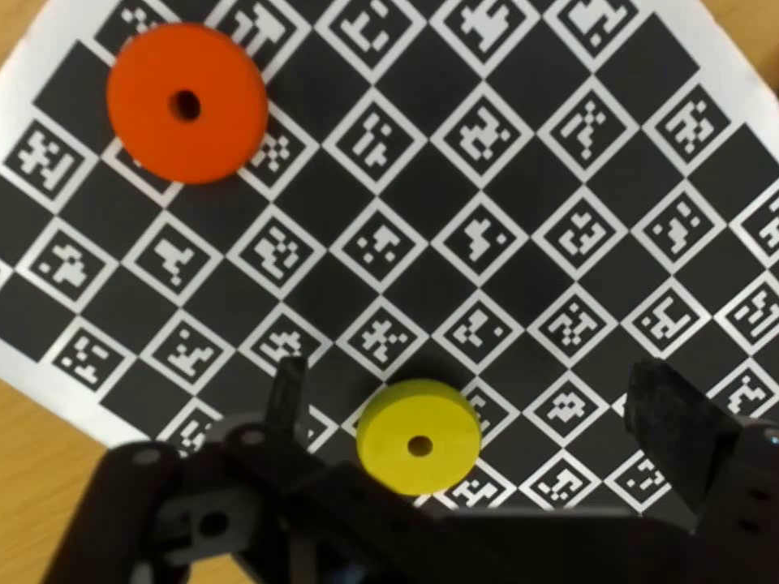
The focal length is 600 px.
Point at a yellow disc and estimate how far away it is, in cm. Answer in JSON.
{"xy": [418, 436], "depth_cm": 18.0}
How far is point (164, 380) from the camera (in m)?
0.17
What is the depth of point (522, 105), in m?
0.15
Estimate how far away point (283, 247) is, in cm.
16.2
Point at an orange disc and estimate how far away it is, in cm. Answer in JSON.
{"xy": [187, 102], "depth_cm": 14.3}
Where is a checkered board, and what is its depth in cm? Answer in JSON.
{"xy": [537, 203], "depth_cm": 16.2}
